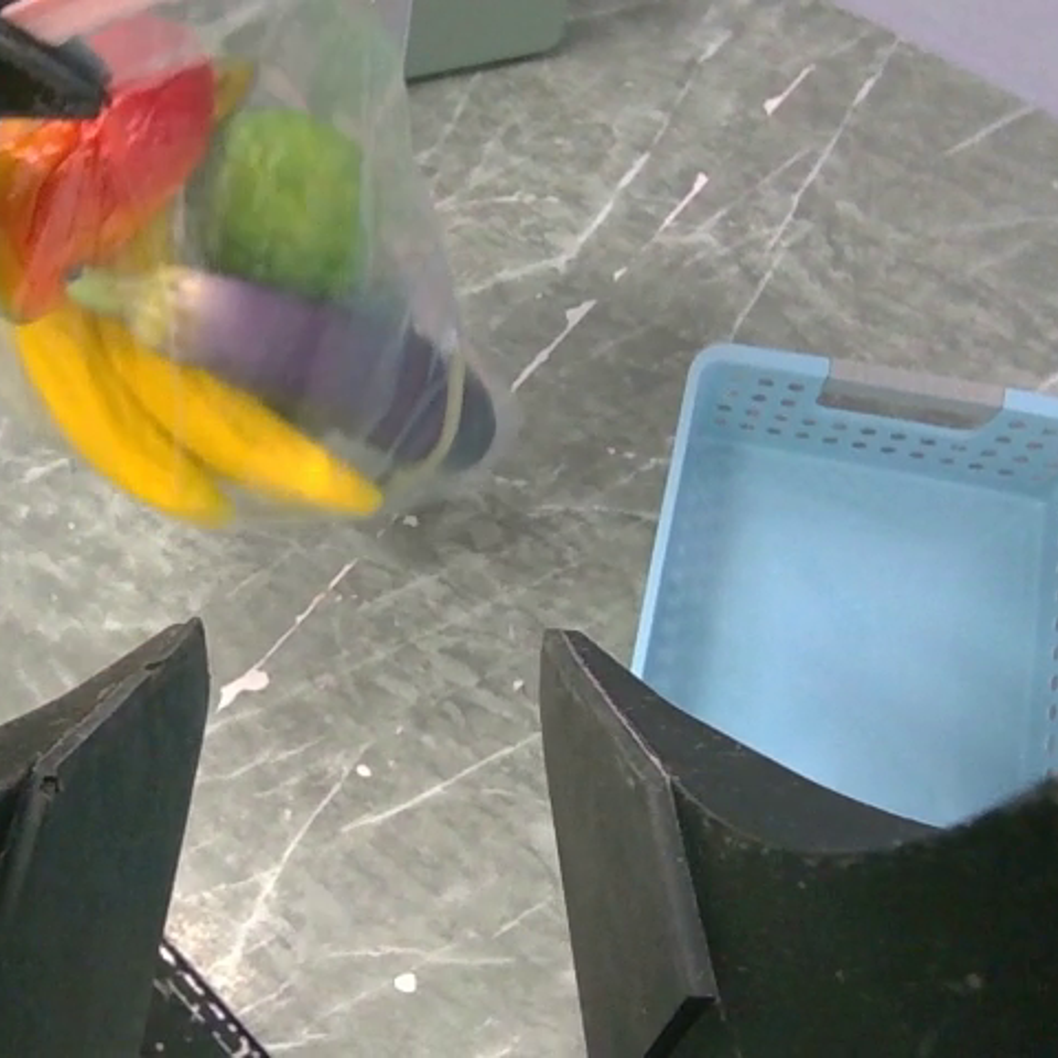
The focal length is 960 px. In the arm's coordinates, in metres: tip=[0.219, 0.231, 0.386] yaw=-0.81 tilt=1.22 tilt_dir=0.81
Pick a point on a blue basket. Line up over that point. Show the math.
Blue basket: pixel (904, 596)
Going straight down, the gripper lands at: (514, 800)
Gap right in the picture ≈ 0.210 m
Gap up in the picture ≈ 0.101 m
Picture right, in the arm's axes = (cos(yaw), sin(yaw)) = (cos(-0.81), sin(-0.81)) = (0.689, -0.724)
Picture up, in the arm's axes = (-sin(yaw), cos(yaw)) = (0.724, 0.689)
Move = gap right · picture right + gap up · picture up = 0.210 · (0.689, -0.724) + 0.101 · (0.724, 0.689) = (0.218, -0.082) m
Goal = tip + move = (0.219, 0.231) + (0.218, -0.082) = (0.437, 0.149) m
Distance to move = √(0.218² + (-0.082)²) = 0.233 m
Lined up already (within 0.02 m)? 0.233 ≥ 0.02, so no
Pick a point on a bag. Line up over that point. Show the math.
Bag: pixel (210, 287)
Going straight down, the gripper lands at: (514, 800)
Gap right in the picture ≈ -0.078 m
Gap up in the picture ≈ 0.145 m
Picture right, in the arm's axes = (cos(yaw), sin(yaw)) = (cos(-0.81), sin(-0.81)) = (0.689, -0.724)
Picture up, in the arm's axes = (-sin(yaw), cos(yaw)) = (0.724, 0.689)
Move = gap right · picture right + gap up · picture up = -0.078 · (0.689, -0.724) + 0.145 · (0.724, 0.689) = (0.051, 0.156) m
Goal = tip + move = (0.219, 0.231) + (0.051, 0.156) = (0.270, 0.387) m
Distance to move = √(0.051² + 0.156²) = 0.164 m
Lined up already (within 0.02 m)? 0.164 ≥ 0.02, so no
